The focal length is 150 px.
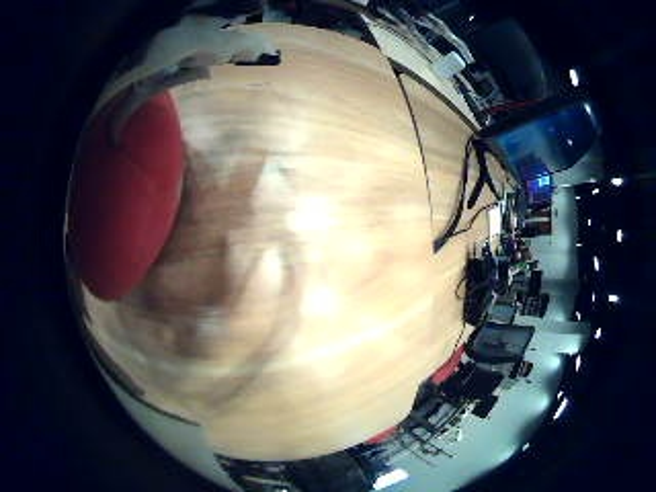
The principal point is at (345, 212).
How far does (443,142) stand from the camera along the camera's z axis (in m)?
0.285

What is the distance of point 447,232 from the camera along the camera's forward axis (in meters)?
0.246

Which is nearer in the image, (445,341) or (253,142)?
(253,142)

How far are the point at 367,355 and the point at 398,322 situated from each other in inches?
1.91

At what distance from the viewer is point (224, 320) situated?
81 mm

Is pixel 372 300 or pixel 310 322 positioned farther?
pixel 372 300

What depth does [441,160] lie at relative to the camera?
27.1cm

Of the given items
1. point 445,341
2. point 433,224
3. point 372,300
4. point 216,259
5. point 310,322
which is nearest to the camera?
point 216,259

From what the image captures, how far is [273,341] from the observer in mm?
94

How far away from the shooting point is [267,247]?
0.098 metres

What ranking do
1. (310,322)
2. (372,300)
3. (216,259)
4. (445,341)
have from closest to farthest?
(216,259)
(310,322)
(372,300)
(445,341)

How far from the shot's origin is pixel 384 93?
0.154 metres

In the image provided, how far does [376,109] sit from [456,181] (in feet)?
0.894

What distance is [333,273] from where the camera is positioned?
11.7cm

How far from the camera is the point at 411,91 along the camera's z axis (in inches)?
9.95

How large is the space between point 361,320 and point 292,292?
0.070 metres

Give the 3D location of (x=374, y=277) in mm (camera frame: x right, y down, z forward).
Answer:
(29, 47, 133)

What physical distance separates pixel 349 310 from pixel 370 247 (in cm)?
5.8

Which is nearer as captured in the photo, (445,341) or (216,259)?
(216,259)

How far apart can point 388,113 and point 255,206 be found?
175 mm

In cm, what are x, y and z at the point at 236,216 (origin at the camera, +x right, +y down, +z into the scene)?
(-6.9, -0.6, 9.0)

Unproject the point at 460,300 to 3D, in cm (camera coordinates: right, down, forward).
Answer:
(29.2, 18.4, 29.2)

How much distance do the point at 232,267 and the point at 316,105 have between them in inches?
5.83
